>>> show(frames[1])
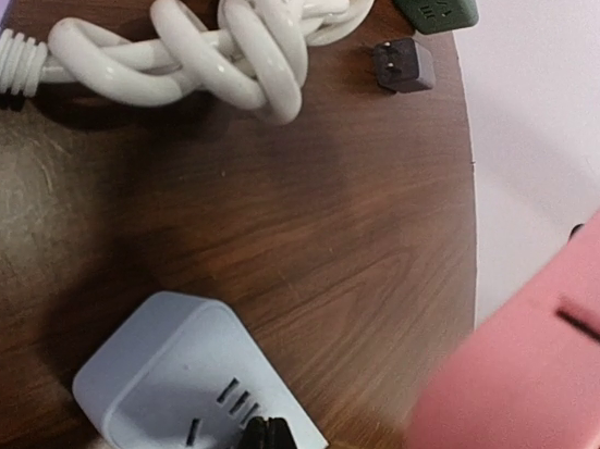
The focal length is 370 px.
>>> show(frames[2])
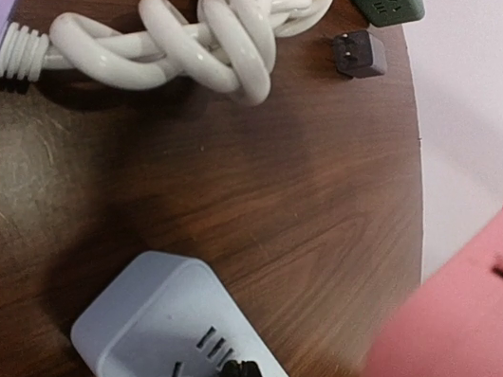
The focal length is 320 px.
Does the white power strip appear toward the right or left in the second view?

left

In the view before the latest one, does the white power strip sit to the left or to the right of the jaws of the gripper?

left

